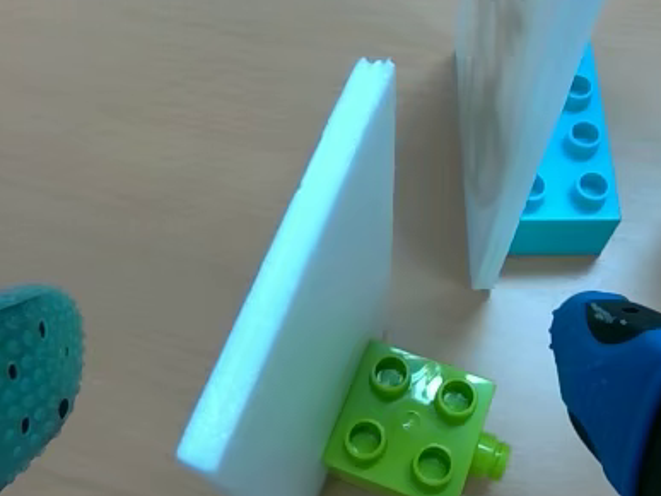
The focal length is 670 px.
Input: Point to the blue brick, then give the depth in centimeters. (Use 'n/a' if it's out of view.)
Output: <562, 183>, 17.5 cm
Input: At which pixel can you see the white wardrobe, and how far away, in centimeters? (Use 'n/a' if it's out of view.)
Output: n/a
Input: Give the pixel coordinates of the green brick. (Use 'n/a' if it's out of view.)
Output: <412, 421>
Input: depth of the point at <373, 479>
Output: About 14.5 cm
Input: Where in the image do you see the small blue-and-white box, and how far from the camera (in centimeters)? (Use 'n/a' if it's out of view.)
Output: n/a
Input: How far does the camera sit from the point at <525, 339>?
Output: About 17.8 cm
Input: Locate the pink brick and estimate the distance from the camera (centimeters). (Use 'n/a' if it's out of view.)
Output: n/a
